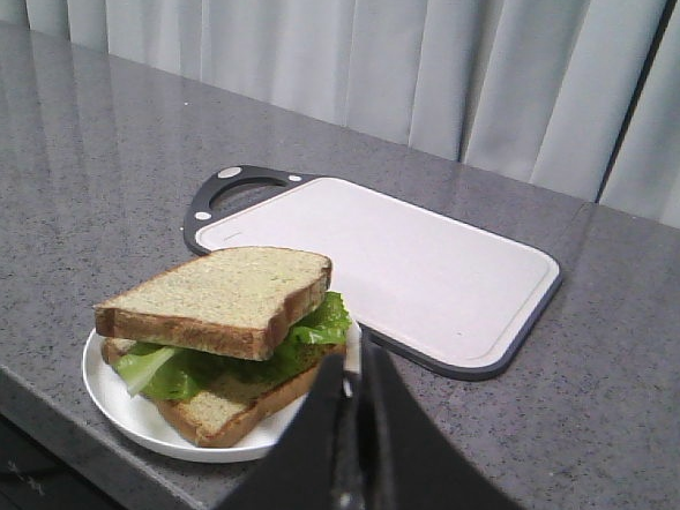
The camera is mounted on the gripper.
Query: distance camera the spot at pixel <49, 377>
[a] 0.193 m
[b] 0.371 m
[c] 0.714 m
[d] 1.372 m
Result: [b] 0.371 m
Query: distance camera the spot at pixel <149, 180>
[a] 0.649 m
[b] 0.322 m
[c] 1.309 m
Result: [a] 0.649 m
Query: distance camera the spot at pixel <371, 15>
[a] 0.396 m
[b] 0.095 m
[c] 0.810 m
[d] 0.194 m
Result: [c] 0.810 m
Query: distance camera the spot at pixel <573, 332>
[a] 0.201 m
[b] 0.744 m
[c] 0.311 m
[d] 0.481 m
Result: [d] 0.481 m
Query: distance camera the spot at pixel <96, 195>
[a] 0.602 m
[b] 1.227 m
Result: [a] 0.602 m
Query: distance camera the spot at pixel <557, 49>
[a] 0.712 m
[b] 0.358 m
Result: [a] 0.712 m
